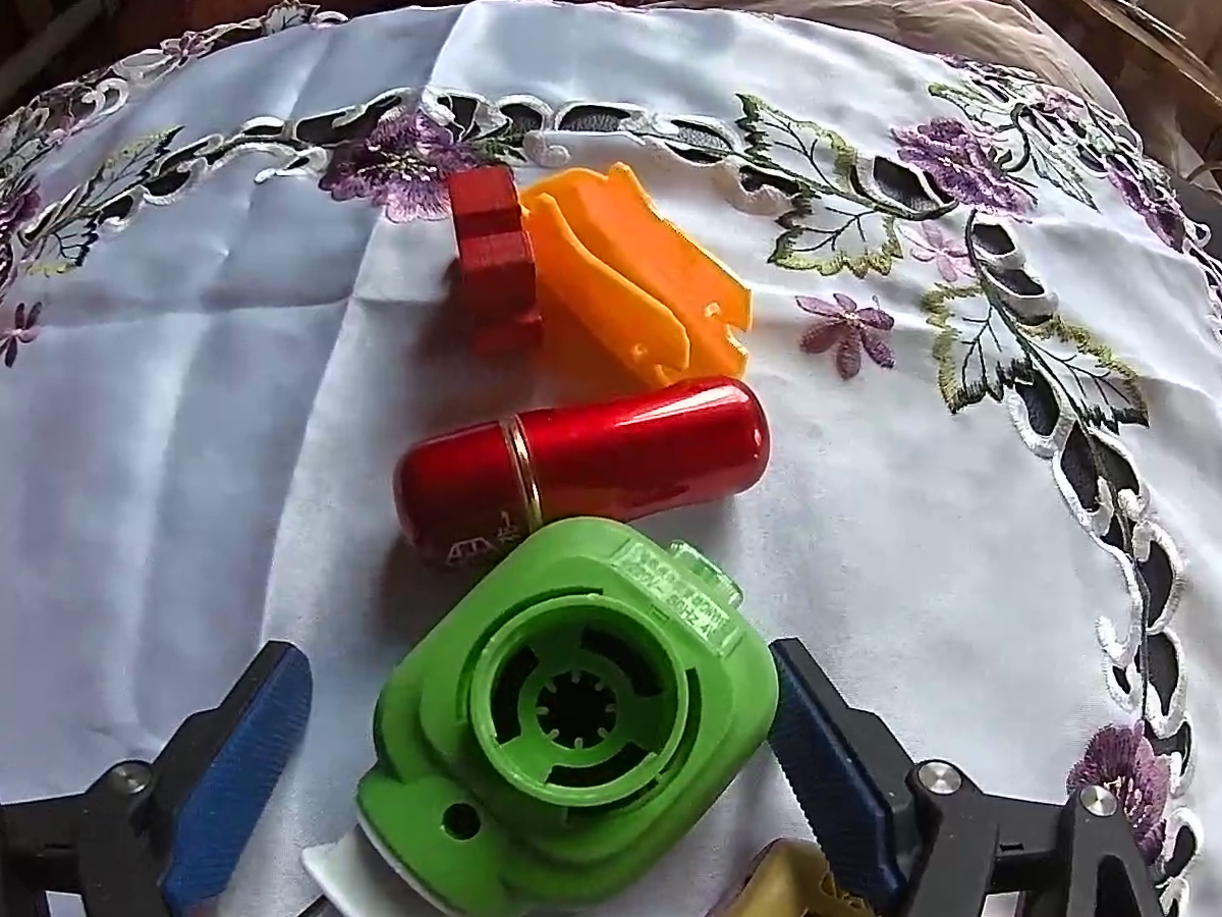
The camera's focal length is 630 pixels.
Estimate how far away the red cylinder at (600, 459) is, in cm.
11.6
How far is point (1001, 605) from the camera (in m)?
0.110
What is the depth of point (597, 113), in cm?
19.1
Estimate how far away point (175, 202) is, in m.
0.183
